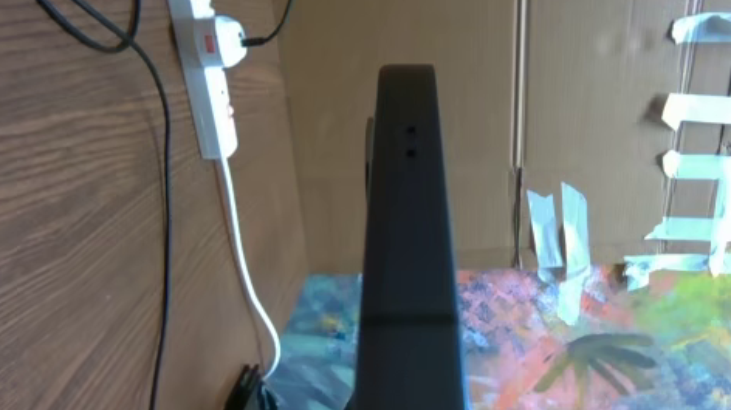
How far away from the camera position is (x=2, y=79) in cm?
32.6

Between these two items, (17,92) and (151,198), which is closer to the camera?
(17,92)

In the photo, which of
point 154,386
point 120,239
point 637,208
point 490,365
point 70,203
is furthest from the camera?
point 490,365

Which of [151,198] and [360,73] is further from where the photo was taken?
[360,73]

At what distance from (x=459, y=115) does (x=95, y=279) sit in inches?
27.83

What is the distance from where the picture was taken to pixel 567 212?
99.7cm

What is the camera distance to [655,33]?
2.850 ft

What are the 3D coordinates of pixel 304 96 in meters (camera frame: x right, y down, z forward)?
(-0.111, -0.202, 0.966)

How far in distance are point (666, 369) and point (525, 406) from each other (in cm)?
34.8

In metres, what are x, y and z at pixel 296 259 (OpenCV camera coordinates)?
(-0.129, 0.104, 0.978)

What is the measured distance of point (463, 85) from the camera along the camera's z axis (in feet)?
3.05

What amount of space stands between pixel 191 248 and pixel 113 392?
17.9cm

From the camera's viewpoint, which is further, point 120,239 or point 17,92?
point 120,239

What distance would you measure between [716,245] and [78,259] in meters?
1.14

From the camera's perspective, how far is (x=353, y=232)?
3.443ft

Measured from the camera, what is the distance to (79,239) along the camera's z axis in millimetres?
382

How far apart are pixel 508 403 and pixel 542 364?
13.5cm

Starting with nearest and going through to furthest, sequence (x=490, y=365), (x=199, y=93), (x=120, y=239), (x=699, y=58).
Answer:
(x=120, y=239), (x=199, y=93), (x=699, y=58), (x=490, y=365)

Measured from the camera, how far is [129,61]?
460 millimetres

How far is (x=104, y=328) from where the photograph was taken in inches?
15.83

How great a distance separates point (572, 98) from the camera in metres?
0.92

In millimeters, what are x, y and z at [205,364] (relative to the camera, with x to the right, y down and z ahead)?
(-175, 176, 566)

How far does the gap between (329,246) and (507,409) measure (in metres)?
0.60
